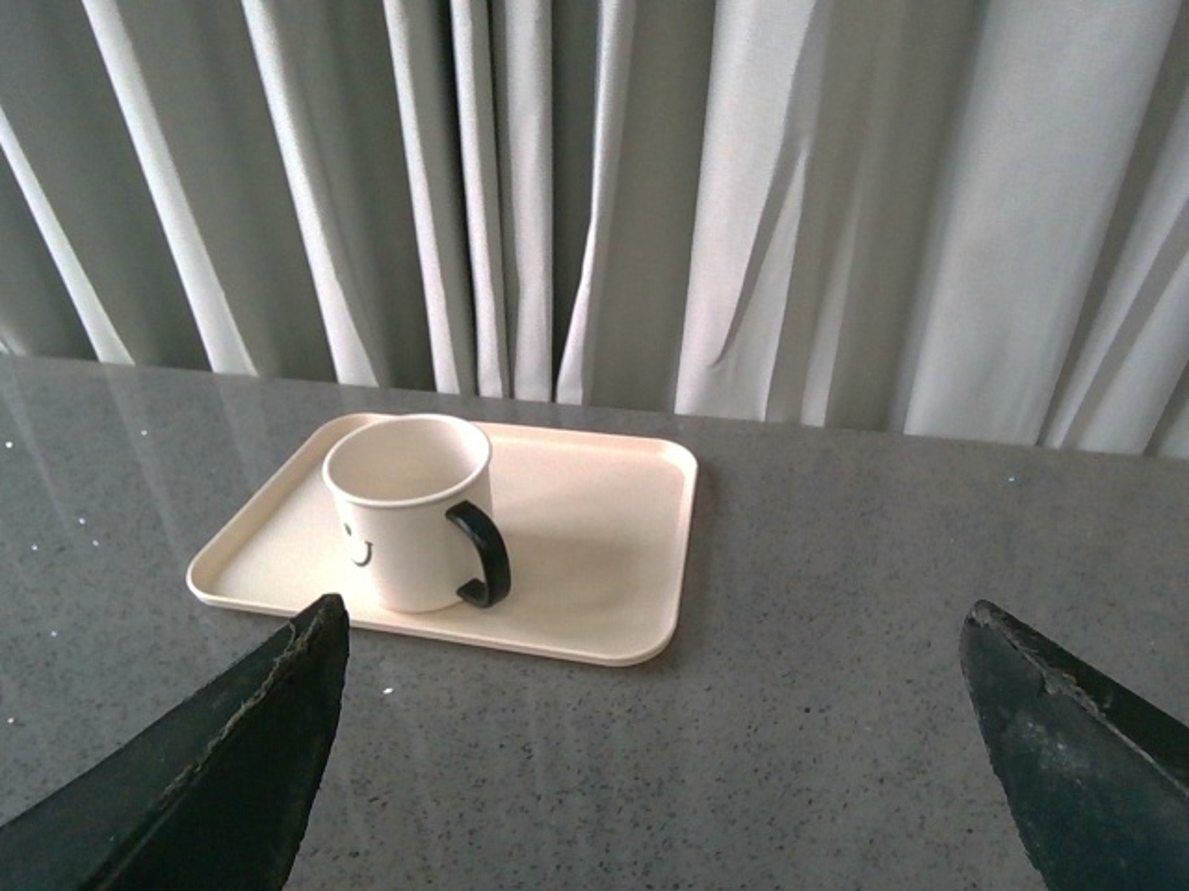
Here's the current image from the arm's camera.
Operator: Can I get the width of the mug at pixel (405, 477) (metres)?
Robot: 0.082m
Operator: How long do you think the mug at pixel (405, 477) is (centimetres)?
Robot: 12.1cm
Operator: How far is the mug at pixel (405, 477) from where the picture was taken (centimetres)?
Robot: 46.9cm
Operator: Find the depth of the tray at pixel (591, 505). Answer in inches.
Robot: 20.8in
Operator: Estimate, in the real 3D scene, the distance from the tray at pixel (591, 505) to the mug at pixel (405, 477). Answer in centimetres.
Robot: 13.3cm
